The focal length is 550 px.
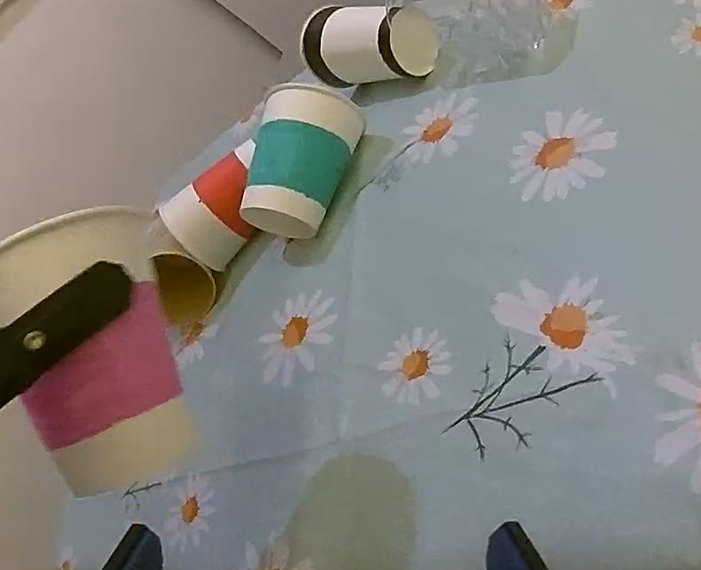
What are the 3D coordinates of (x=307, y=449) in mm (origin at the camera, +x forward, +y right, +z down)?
(273, -22, 84)

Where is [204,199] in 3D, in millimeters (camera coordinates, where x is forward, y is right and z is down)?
(400, -108, -67)

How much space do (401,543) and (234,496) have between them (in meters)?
0.13

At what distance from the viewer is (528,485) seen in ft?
0.60

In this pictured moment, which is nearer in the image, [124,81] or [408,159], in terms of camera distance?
[408,159]

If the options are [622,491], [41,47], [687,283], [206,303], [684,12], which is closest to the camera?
[622,491]

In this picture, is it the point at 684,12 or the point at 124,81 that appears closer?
the point at 684,12

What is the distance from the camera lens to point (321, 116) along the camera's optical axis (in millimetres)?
348

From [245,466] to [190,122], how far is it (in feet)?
3.75

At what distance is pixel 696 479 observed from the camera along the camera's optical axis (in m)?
0.14

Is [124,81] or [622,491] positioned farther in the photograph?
[124,81]

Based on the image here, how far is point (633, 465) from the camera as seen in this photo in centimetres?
15.9

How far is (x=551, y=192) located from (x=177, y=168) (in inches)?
42.41

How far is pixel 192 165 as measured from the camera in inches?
26.24

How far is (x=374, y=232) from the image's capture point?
1.077 feet

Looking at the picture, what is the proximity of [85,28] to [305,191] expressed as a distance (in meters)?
1.13

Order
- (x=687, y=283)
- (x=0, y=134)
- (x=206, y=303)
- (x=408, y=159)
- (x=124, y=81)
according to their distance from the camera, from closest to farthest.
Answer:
(x=687, y=283) → (x=408, y=159) → (x=206, y=303) → (x=0, y=134) → (x=124, y=81)

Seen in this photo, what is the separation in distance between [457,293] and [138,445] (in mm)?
160

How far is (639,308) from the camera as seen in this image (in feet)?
0.61

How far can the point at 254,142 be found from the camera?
40.5cm

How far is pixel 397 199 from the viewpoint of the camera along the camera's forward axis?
329mm

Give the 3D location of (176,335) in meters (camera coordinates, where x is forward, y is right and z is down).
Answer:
(0.454, -0.149, 0.040)

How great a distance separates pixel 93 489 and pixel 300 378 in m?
0.16
